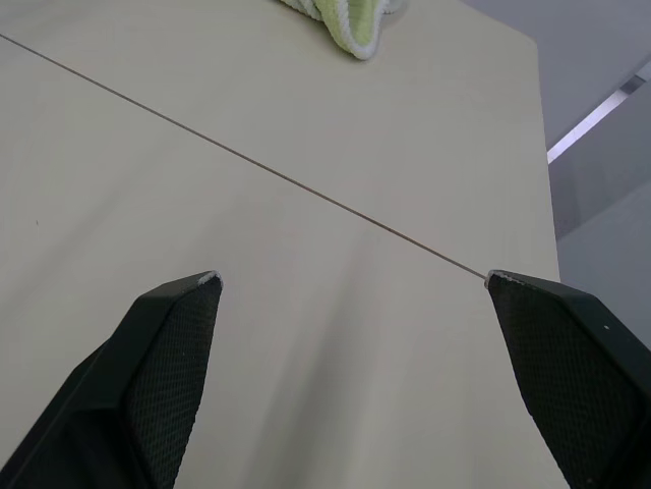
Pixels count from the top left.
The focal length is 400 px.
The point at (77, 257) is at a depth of 18.8 cm.
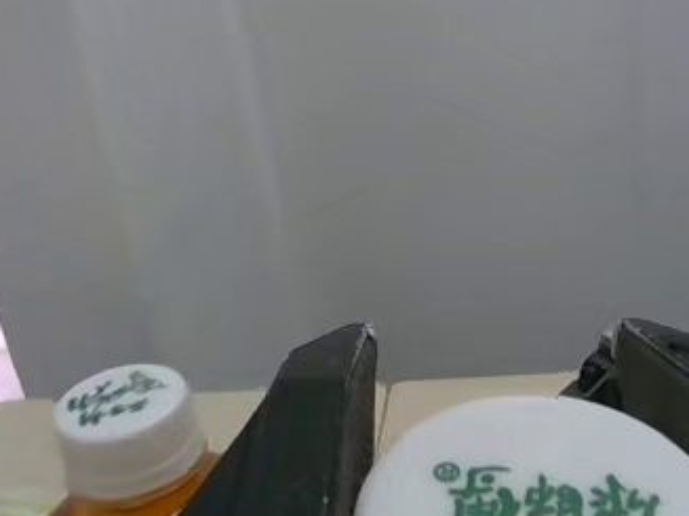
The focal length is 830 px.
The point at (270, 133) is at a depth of 93.1 cm.
